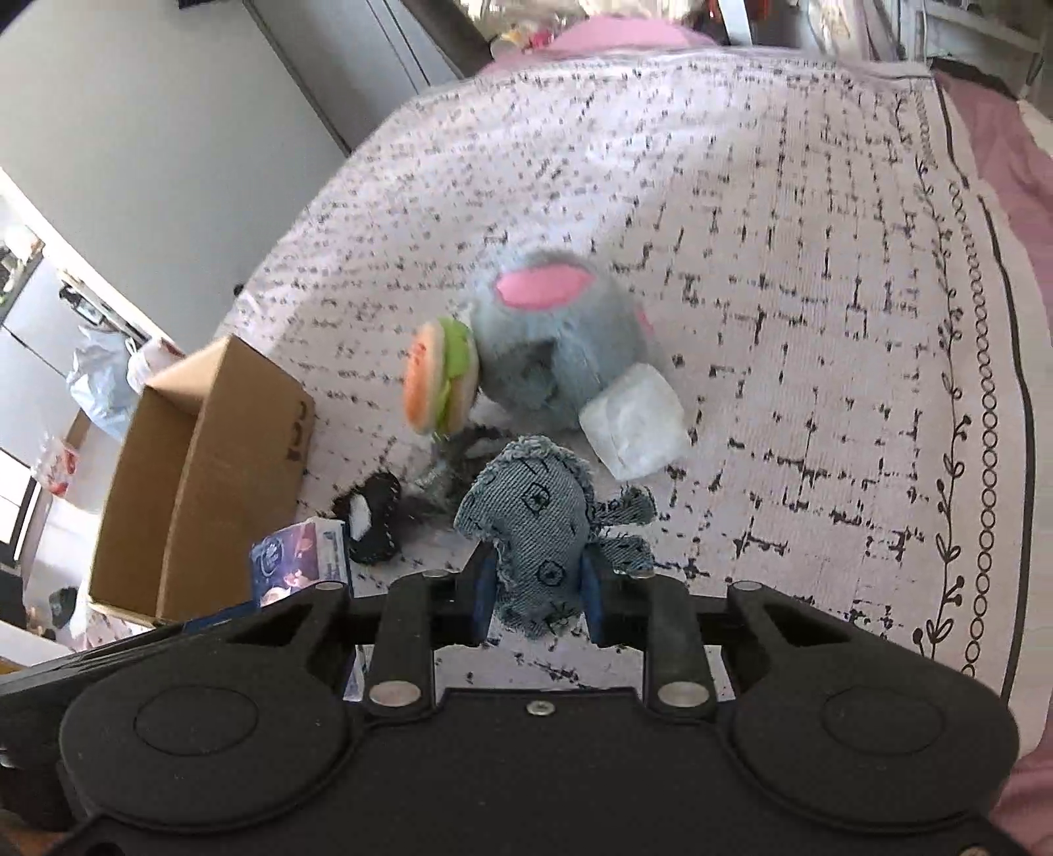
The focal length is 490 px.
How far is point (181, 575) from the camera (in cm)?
21.2
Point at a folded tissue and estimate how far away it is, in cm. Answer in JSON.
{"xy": [634, 420], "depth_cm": 20.8}
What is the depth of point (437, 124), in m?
0.530
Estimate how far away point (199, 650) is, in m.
0.055
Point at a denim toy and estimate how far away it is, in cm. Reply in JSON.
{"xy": [539, 533], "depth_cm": 13.0}
